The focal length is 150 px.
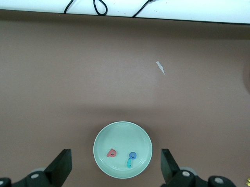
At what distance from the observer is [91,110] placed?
0.524m

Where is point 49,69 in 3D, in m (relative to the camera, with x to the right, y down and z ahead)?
(-0.264, -0.089, 0.518)

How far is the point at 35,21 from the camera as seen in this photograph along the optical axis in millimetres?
510

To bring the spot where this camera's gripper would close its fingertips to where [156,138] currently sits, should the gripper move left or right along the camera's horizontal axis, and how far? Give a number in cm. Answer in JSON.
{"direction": "right", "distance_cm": 11.5}

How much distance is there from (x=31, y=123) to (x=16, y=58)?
9.10 inches

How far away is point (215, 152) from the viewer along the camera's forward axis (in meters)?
0.531

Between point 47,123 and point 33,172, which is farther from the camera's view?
point 47,123

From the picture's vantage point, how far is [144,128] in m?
0.528

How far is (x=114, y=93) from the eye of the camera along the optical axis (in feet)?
1.712

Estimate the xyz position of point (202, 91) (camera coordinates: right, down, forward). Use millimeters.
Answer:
(263, -12, 521)

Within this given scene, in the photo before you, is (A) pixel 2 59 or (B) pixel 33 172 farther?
(A) pixel 2 59

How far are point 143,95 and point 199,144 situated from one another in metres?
0.265

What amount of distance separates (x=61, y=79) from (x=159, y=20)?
388 millimetres

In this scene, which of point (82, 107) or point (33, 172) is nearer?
point (33, 172)

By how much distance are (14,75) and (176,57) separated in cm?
56.1

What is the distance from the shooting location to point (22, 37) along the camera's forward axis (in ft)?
1.681

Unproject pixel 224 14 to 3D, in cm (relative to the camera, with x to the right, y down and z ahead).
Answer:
(31.7, -26.4, 48.5)

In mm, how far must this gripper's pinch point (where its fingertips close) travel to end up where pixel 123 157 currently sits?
394

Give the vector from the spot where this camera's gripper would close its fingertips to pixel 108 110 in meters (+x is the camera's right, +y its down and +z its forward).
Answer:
(-0.051, -0.009, 0.360)

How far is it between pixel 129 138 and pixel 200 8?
19.05 inches

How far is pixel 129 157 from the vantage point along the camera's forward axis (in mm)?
523

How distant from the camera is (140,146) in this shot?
0.523m

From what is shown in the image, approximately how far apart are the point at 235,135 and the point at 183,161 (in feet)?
0.669

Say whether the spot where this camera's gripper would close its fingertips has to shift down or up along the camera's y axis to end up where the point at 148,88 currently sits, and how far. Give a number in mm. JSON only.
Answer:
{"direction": "up", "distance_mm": 84}

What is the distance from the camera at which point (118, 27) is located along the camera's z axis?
0.512m
